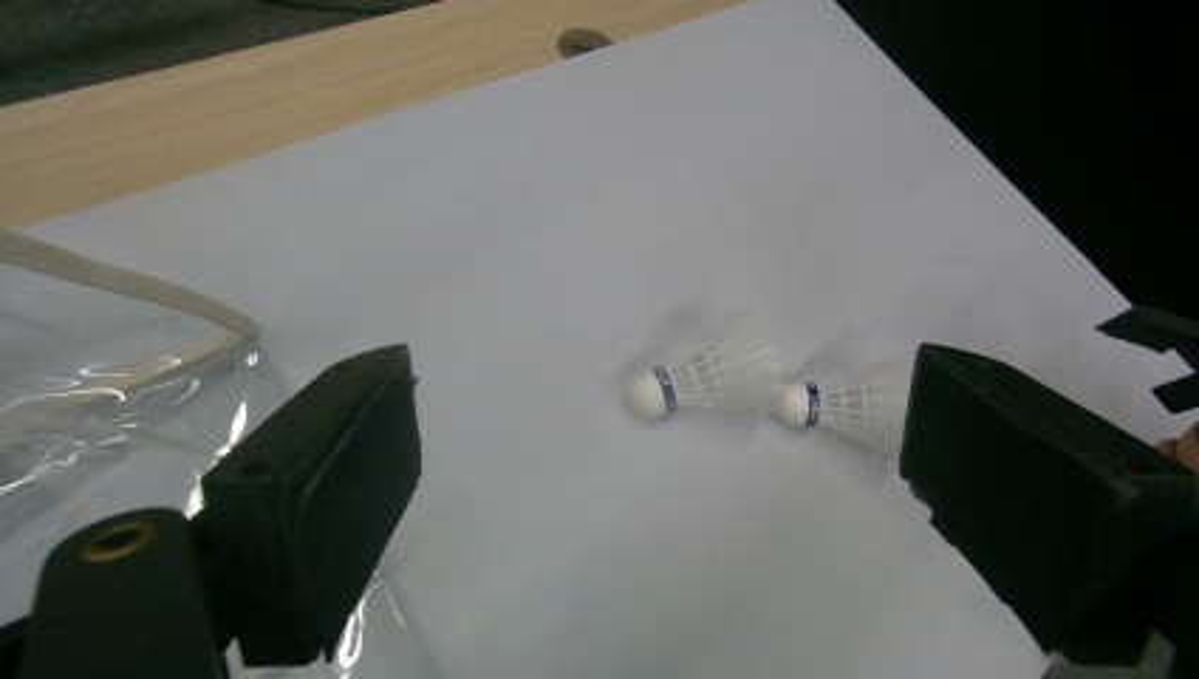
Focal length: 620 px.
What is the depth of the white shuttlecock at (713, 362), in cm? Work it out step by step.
True size ≈ 6.4 cm
Endpoints: (658, 365), (777, 359)
Size in pixels = sqrt((777 - 658)^2 + (365 - 359)^2) = 119 px
Distance = focal length * true size / size in pixels = 620 * 6.4 / 119 = 33.3 cm
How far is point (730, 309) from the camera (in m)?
0.398
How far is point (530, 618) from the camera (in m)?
0.295
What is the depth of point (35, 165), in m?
0.336
